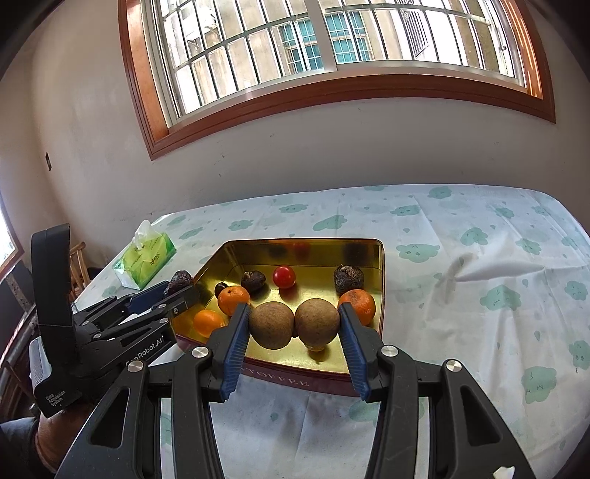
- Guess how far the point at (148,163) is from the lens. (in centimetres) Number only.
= 79.7
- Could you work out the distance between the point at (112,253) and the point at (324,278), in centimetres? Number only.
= 186.3
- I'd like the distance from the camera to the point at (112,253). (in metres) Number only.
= 1.402
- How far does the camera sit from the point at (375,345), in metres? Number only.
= 0.078
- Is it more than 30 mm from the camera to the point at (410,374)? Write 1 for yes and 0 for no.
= 1
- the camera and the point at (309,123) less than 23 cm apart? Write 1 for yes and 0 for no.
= 0
